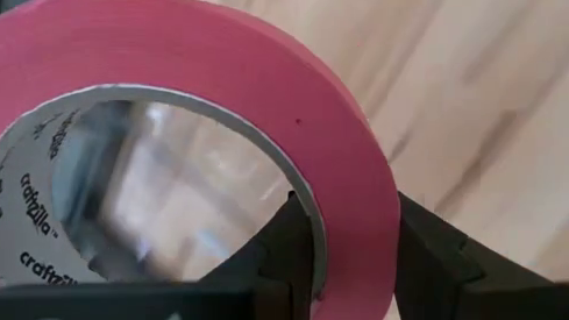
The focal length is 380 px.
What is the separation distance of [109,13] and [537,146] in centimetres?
19.8

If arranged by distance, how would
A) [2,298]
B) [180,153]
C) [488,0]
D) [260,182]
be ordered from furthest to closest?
[180,153]
[260,182]
[488,0]
[2,298]

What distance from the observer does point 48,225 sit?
118 millimetres

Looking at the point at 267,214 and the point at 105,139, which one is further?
the point at 105,139

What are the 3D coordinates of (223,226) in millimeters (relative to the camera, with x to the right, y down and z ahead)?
(-45, 50, 295)

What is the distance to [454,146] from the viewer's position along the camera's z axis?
0.203 m

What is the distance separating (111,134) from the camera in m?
0.327

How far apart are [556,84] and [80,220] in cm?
38.3

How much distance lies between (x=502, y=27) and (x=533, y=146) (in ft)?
0.209

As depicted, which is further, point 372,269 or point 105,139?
point 105,139

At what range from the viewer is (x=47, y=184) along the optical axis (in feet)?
0.382

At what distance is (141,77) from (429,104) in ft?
0.559

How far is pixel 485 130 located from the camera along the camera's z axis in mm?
194

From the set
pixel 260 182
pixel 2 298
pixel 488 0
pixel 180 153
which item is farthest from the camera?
pixel 180 153

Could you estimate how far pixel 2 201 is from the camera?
0.101 m

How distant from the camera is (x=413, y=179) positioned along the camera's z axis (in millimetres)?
218

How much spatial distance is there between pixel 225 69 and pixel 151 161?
267 millimetres

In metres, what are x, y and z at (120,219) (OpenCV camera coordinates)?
(-0.148, 0.054, 0.357)

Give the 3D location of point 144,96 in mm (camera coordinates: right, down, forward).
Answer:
(-29, -14, 81)

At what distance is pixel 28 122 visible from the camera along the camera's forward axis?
86mm

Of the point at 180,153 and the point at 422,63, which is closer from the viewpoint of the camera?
the point at 422,63

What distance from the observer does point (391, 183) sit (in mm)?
83

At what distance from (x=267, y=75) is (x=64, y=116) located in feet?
0.195
